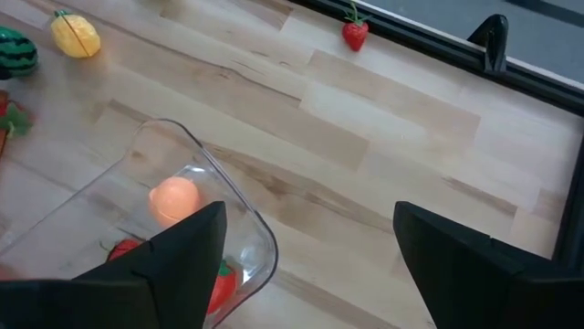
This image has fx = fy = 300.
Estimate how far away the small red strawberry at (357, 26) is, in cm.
36.5
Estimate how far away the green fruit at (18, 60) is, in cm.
34.8
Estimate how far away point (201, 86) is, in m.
0.378
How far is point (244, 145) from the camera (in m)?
0.358
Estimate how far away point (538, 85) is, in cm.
35.2
